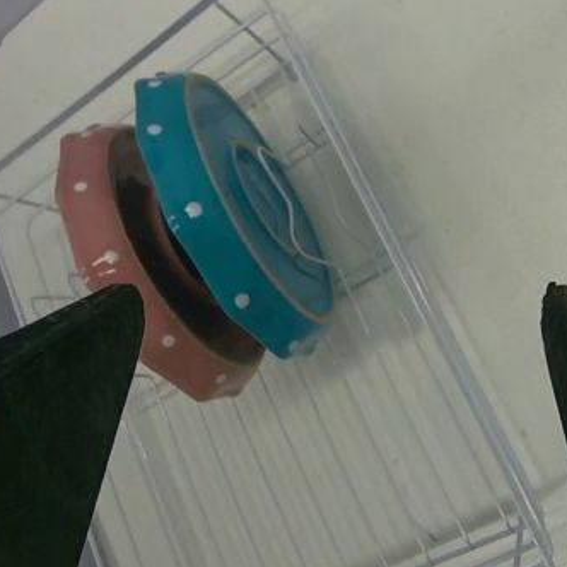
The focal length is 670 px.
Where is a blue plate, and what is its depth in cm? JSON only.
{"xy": [233, 216], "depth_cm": 32.6}
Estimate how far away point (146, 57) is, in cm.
56.4
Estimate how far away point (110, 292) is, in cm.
13.7
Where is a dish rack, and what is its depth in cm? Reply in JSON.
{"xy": [378, 497], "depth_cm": 46.2}
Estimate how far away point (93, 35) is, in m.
0.60
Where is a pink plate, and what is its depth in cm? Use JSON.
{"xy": [113, 267], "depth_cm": 33.2}
